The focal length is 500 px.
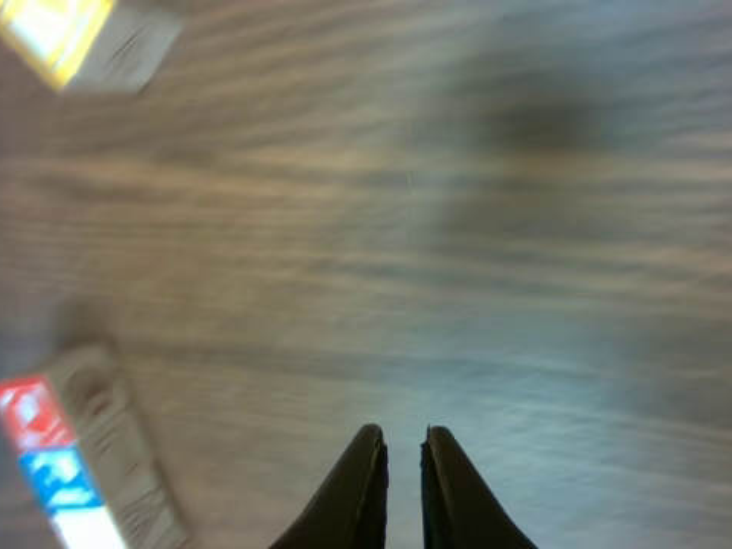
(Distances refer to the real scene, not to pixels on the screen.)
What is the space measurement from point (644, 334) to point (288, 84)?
0.439 ft

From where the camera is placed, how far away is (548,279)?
14.9 cm

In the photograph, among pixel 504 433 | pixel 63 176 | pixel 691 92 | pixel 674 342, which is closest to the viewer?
pixel 691 92

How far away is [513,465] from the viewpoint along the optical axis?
0.566 ft

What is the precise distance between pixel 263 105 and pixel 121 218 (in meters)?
0.07

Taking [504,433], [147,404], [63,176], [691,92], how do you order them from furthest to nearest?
[147,404] > [63,176] > [504,433] > [691,92]

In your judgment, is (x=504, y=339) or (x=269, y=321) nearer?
(x=504, y=339)

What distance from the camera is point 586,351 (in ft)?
0.50

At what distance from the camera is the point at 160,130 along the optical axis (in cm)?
17.4

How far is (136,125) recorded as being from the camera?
177 millimetres

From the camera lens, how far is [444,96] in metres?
0.14

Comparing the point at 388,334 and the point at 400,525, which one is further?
the point at 400,525

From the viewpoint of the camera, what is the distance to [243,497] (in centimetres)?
21.8

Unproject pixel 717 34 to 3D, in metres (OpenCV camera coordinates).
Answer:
(0.088, -0.060, 0.117)

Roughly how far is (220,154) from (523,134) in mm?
99

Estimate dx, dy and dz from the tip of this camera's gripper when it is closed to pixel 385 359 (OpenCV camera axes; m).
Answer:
(0.000, -0.005, 0.080)

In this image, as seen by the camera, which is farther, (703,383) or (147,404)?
(147,404)

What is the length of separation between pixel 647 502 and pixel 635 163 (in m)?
0.12

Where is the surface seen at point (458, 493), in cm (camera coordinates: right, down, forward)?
(1.3, 2.9, 6.6)

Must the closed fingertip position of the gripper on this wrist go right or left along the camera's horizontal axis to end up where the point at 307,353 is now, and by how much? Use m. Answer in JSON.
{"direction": "left", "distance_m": 0.028}

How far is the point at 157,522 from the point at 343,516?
200 mm

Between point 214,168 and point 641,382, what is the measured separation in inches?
6.16

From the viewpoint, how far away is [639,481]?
0.16m

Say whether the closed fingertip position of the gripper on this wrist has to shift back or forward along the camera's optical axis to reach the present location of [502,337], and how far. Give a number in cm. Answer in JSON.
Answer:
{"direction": "forward", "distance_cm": 6.4}

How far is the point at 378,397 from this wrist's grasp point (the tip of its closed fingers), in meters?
0.09

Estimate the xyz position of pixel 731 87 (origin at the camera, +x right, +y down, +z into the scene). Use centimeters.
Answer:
(9.4, -4.8, 11.9)

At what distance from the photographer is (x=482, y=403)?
16.9 cm
